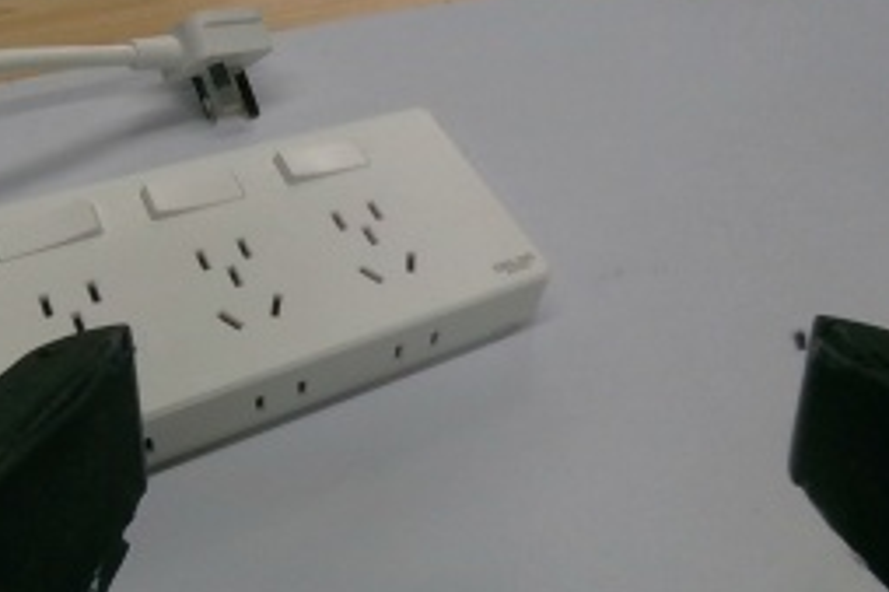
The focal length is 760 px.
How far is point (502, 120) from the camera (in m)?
0.320
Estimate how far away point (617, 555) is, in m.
0.210
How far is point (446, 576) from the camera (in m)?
0.200
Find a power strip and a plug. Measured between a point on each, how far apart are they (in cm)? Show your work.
Power strip: pixel (313, 260), depth ≈ 22.7 cm
Plug: pixel (222, 36), depth ≈ 27.3 cm
Offset across the image ≈ 9.2 cm
Depth offset = 27.3 − 22.7 = 4.6 cm
Straight-line distance = √(offset across the image² + depth offset²) = √(9.2² + 4.6²) = 10.3 cm
